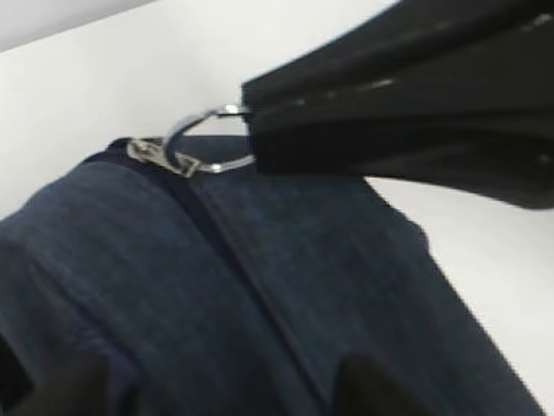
- depth of pixel <170, 104>
- Approximately 373 mm.
- Which one is more distant from the lens: pixel <377, 384> or pixel <471, 279>?
- Pixel <471, 279> is farther.
- How far away from the viewer does pixel <134, 36> sit?
- Its depth is about 396 mm.
- Report the depth value at pixel <108, 104>.
- Maybe 366 mm.
- how far pixel <42, 174> from pixel <170, 104>
- It's about 78 mm.
- how far is it pixel <508, 344> to pixel <134, 36>
- roughly 250 mm
